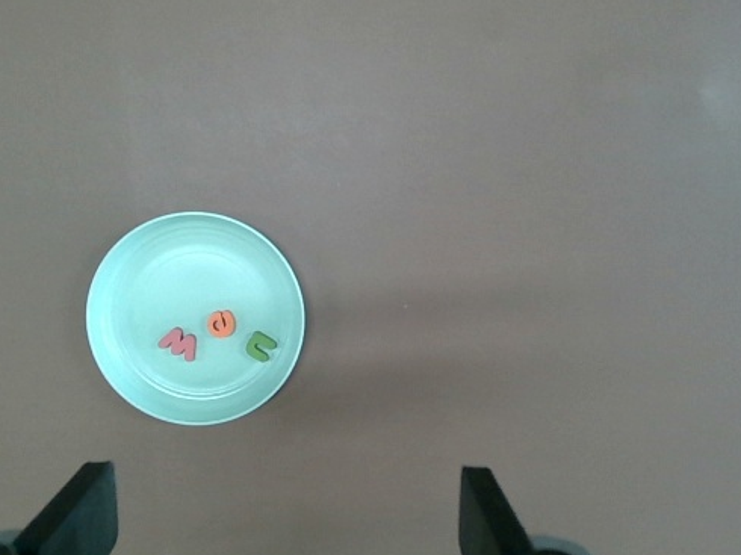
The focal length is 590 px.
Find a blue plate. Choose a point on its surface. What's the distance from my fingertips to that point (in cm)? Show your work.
Where the fingertips would meet: at (293, 478), depth ≈ 16.4 cm
Blue plate: at (192, 277), depth ≈ 55.2 cm
Ahead = object depth - fingertip depth = 55.2 - 16.4 = 38.8 cm
Right of the fingertips ≈ -12.0 cm
Down from the fingertips ≈ -4.8 cm
Straight-line distance = √(ahead² + right² + down²) = √(38.8² + (-12.0)² + (-4.8)²) = 40.9 cm
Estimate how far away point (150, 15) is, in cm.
53.0
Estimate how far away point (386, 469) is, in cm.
57.9
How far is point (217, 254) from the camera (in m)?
0.550
